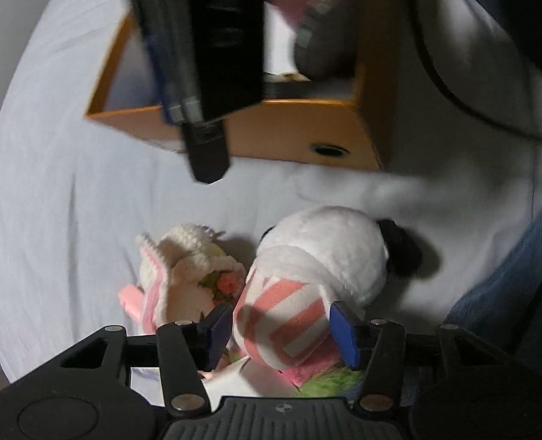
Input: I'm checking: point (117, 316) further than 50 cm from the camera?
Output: No.
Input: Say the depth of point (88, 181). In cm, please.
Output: 36.0 cm.
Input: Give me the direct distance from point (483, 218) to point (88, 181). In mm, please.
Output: 415 mm.
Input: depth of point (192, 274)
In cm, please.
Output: 19.6 cm.
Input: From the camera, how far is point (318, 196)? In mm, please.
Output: 218 mm.
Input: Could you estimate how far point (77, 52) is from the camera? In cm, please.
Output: 48.1 cm.
